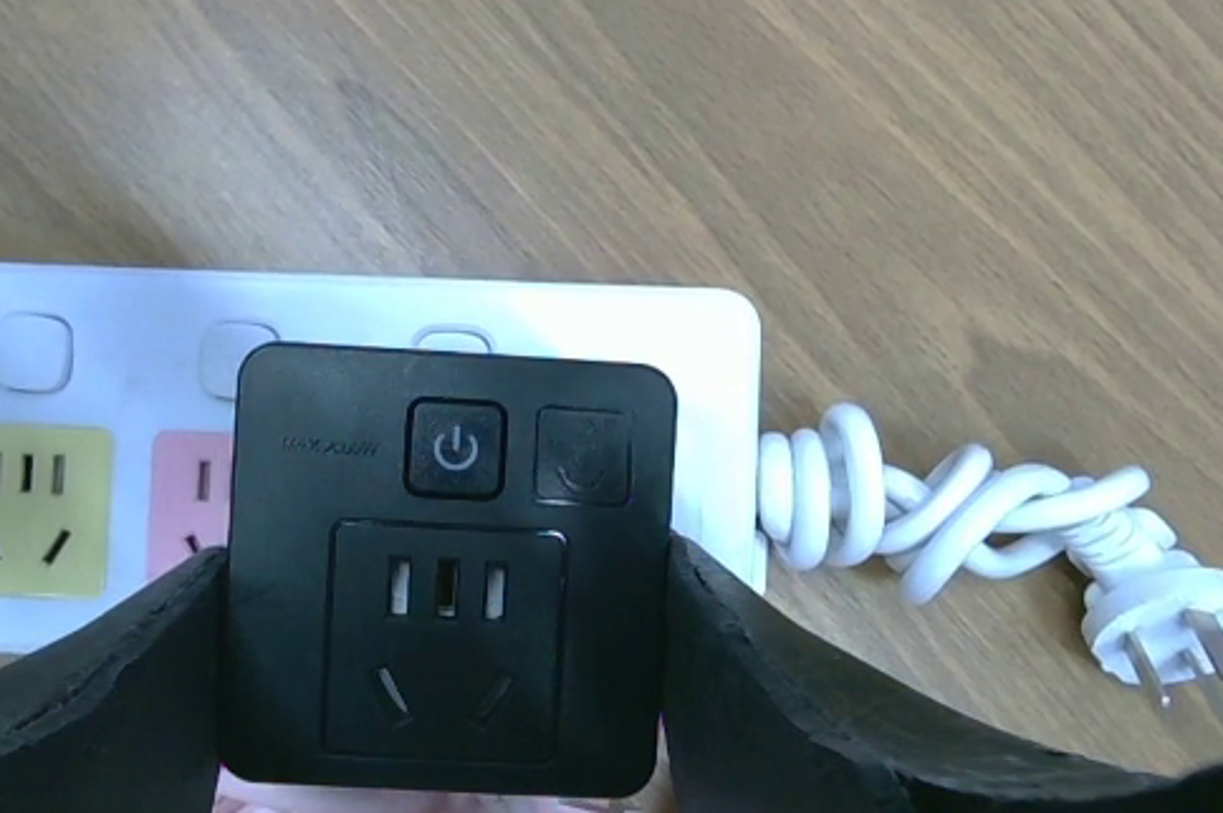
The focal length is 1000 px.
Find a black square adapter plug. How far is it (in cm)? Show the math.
Position in the image: (453, 516)
Edges: (231, 560), (665, 585)
Size in pixels = sqrt((665 - 231)^2 + (585 - 560)^2) = 435 px
Actual size ≈ 5.8 cm
Distance = focal length * actual size / size in pixels = 1000 * 5.8 / 435 = 13.3 cm
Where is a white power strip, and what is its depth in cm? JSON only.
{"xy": [92, 377], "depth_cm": 19.7}
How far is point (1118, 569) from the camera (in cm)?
20.8
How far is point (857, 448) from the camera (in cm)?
19.9
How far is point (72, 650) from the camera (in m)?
0.103
